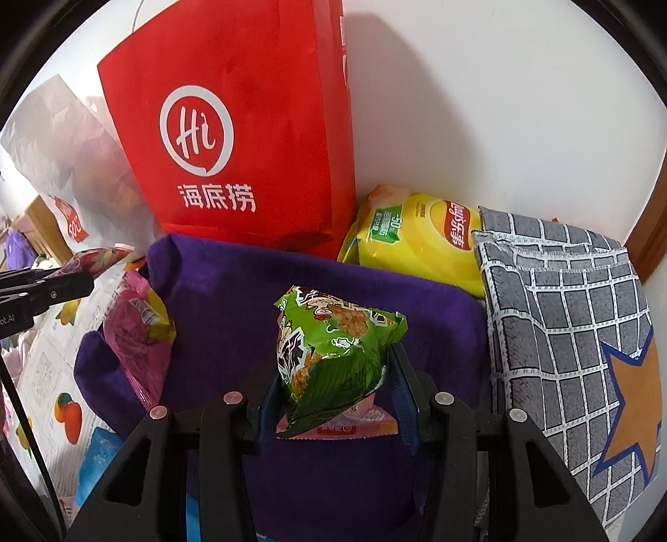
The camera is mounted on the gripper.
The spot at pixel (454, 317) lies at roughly 18.4 cm from the camera.
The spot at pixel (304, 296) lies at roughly 10.6 cm from the camera.
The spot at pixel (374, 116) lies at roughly 22.2 cm from the camera.
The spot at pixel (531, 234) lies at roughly 20.3 cm from the camera.
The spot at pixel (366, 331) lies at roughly 9.5 cm from the camera.
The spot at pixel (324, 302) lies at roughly 10.1 cm from the camera.
